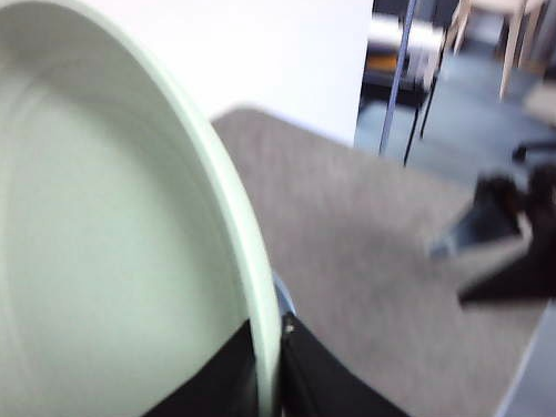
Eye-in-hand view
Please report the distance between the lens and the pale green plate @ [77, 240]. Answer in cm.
Close to 19.4 centimeters.

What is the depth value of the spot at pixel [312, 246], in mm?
I'd estimate 855 millimeters.

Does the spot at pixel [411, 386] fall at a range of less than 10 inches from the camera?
No

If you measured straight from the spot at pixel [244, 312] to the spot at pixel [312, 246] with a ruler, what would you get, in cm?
About 70.8 centimeters apart.

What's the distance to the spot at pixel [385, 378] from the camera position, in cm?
It's 67.3 centimeters away.

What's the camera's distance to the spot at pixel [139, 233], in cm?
It's roughly 17.7 centimeters from the lens.

